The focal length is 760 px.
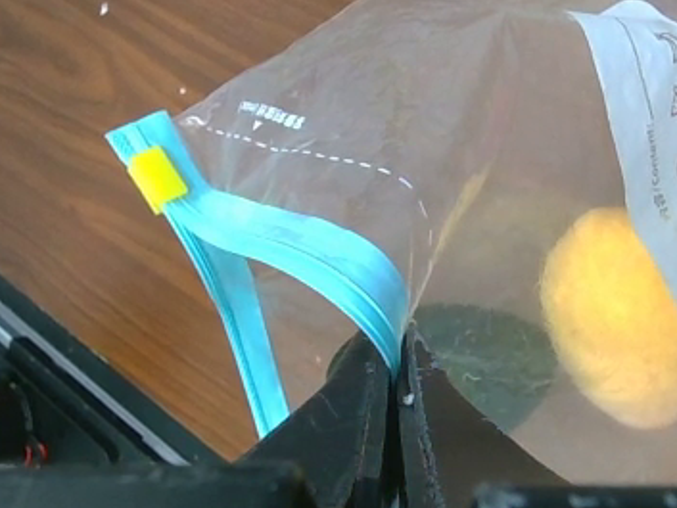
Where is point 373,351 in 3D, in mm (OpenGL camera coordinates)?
(6, -16, -125)

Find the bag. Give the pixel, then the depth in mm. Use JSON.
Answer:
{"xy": [501, 104], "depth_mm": 331}

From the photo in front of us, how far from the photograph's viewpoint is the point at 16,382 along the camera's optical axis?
0.560 m

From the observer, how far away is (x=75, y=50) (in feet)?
1.697

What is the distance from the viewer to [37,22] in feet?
1.762

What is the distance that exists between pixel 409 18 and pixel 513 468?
0.319 metres

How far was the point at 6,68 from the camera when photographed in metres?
0.559

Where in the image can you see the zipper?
[328, 267]

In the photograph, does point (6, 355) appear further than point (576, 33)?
Yes

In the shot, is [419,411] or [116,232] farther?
[116,232]

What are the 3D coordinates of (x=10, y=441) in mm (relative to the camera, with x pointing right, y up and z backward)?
(-223, -129, -534)

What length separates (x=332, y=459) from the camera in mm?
82

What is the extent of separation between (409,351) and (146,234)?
395 mm

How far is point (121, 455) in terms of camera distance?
1.681ft

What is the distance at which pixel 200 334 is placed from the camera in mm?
479

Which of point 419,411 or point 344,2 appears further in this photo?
point 344,2

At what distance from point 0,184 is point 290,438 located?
0.548 meters

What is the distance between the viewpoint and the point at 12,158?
56.6 centimetres

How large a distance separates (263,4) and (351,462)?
0.387m
